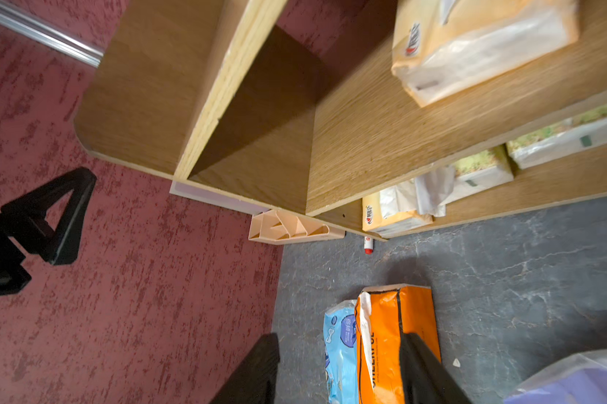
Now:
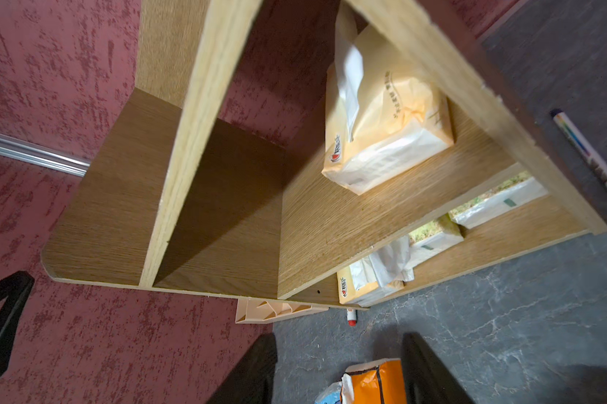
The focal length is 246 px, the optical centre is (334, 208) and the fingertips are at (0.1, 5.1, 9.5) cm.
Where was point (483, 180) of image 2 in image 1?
out of view
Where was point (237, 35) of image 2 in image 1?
out of view
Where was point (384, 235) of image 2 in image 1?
[452, 151]
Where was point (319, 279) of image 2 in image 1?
[357, 197]
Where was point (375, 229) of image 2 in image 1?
[439, 145]
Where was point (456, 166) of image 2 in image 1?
[574, 68]
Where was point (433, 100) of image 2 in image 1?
out of view
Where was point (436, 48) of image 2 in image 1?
out of view
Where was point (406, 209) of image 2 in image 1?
[487, 123]
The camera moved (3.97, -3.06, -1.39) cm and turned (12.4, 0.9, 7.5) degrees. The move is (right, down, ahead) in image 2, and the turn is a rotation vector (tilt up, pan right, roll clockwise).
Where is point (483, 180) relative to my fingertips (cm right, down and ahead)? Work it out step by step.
Match in image 1: out of view, so can't triangulate
Depth ≈ 15.0 cm
Right of the camera = (x − centre x) × depth ÷ focal length = (483 − 334) × 15.0 ÷ 246 = 9.1 cm
Down from the camera = (y − centre y) × depth ÷ focal length = (180 − 208) × 15.0 ÷ 246 = -1.7 cm
Offset = (right, down, depth) − fingertips = (9.1, -1.7, 15.0) − (0.1, 5.1, 9.5) = (9.0, -6.8, 5.5) cm
Would the fingertips close on that exact spot? no
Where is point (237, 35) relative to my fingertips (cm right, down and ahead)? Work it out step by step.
Match in image 1: out of view, so can't triangulate
Depth ≈ 7.6 cm
Right of the camera ≈ -3.0 cm
Down from the camera ≈ -5.0 cm
Offset = (right, down, depth) − fingertips = (-3.0, -5.0, 7.6) − (0.1, 5.1, 9.5) = (-3.1, -10.1, -1.9) cm
Would the fingertips close on that exact spot? no
